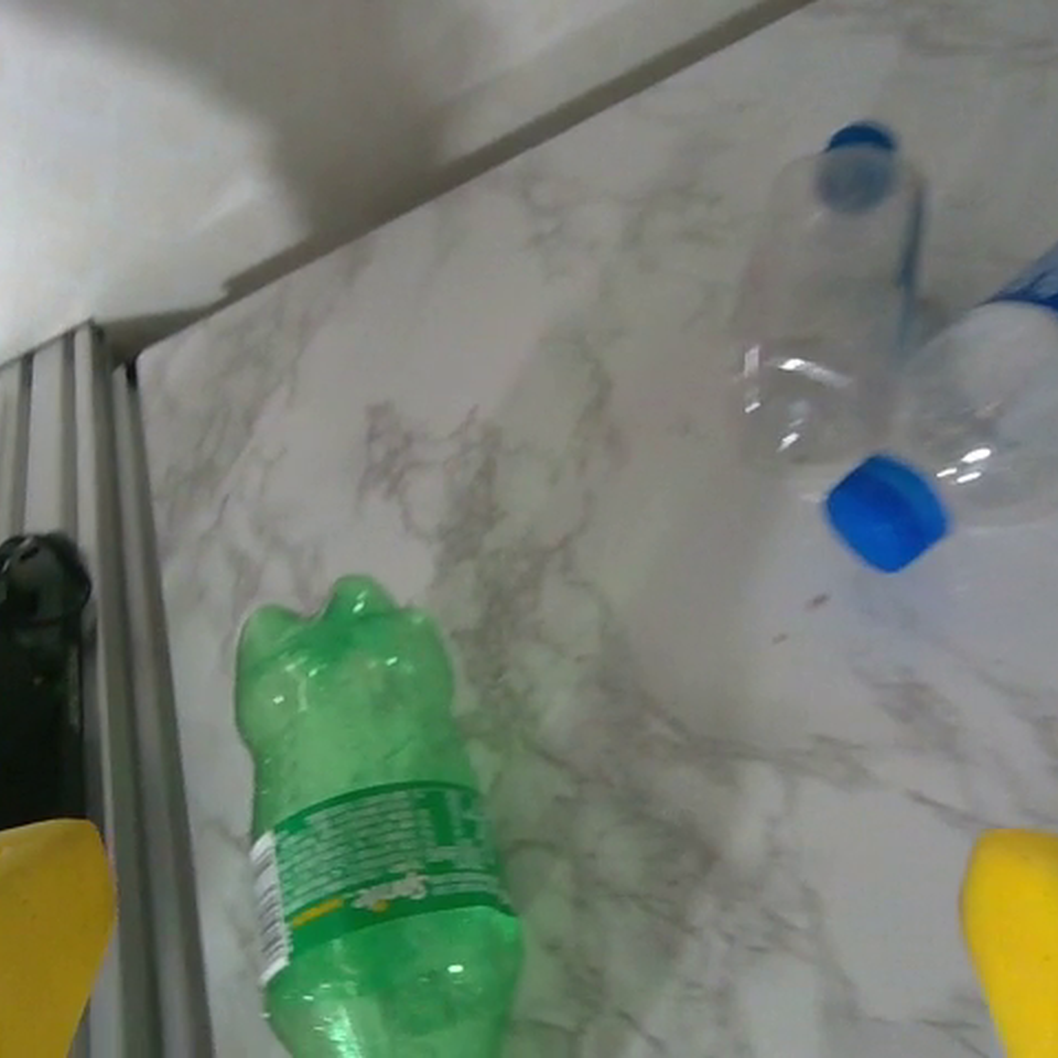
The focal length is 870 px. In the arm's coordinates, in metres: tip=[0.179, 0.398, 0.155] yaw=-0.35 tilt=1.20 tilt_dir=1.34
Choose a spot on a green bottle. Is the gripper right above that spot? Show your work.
Green bottle: at (391, 935)
Spot straight below the gripper: below the image
Error right in the image ≈ -0.060 m
Error up in the image ≈ 0.027 m
Image right, in the arm's axes = (cos(yaw), sin(yaw)) = (cos(-0.35), sin(-0.35)) = (0.939, -0.343)
Image up, in the arm's axes = (-sin(yaw), cos(yaw)) = (0.343, 0.939)
Move = error right · image right + error up · image up = -0.060 · (0.939, -0.343) + 0.027 · (0.343, 0.939) = (-0.047, 0.046) m
Target = tip + move = (0.179, 0.398) + (-0.047, 0.046) = (0.132, 0.444) m
Distance to move = √((-0.047)² + 0.046²) = 0.066 m
Lined up (within 0.02 m)? 0.066 ≥ 0.02, so no
